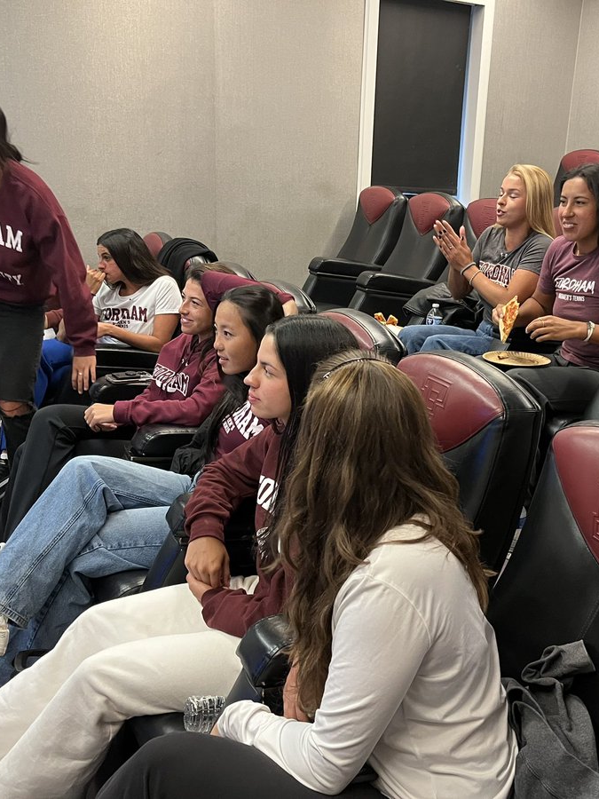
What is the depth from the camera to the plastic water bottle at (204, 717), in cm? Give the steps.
Edges: (184, 707), (225, 707)
Physical size across the line of sight ≈ 6.3 cm
Apparent size = 225 − 184 = 41 px
Focal length ≈ 810 px
Distance from the camera = focal length × physical size ÷ apparent size = 810 × 6.3 ÷ 41 = 124.5 cm
